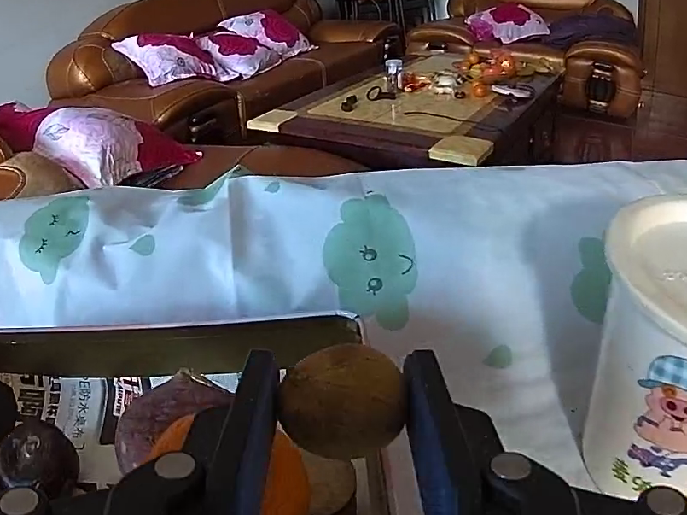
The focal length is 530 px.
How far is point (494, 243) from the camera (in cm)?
24.8
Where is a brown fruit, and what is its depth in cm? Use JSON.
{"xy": [341, 403], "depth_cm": 10.5}
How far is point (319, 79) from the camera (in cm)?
275.1
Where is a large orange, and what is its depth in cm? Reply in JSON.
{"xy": [285, 503], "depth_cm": 12.3}
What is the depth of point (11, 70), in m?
2.164
